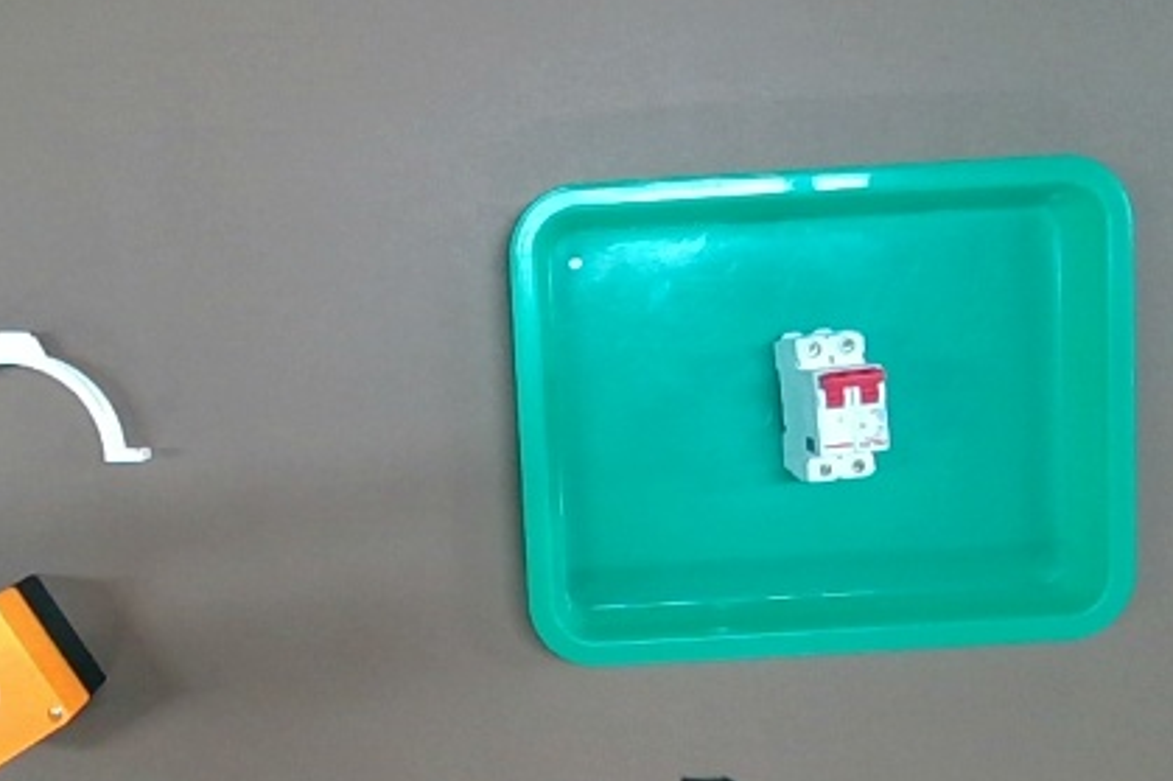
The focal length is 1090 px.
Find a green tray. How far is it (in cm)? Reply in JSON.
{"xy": [790, 628], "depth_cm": 59.6}
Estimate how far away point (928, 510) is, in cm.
61.4
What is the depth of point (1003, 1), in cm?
58.9
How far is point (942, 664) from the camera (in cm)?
62.2
